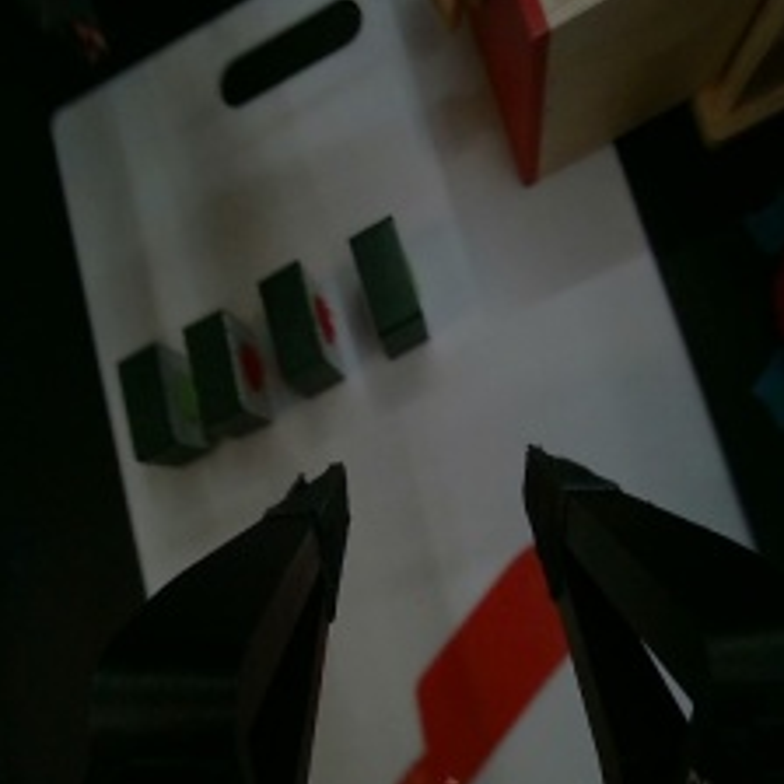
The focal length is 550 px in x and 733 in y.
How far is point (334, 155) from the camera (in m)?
0.284
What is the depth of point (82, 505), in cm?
28.2
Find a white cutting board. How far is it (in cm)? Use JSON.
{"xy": [551, 323], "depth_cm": 25.9}
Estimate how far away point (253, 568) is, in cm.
9.3
